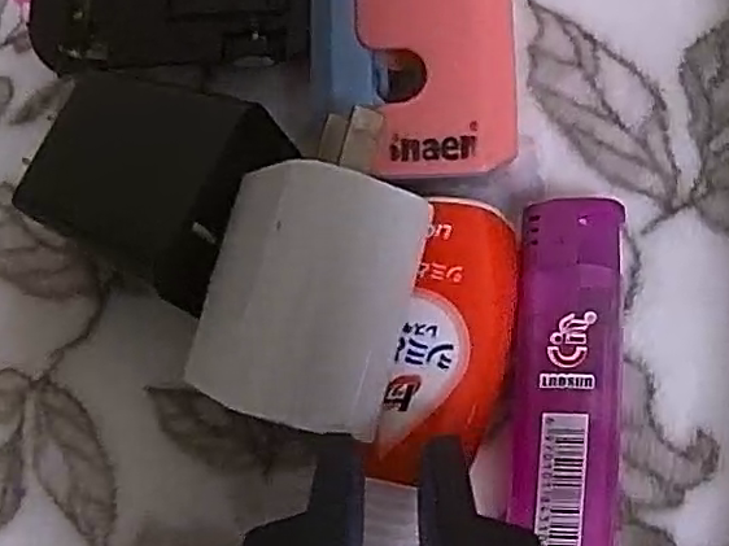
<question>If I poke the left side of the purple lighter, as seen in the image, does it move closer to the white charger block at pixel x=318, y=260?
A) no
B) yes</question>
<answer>A) no</answer>
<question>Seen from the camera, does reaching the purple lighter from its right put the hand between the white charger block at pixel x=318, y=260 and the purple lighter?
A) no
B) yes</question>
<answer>A) no</answer>
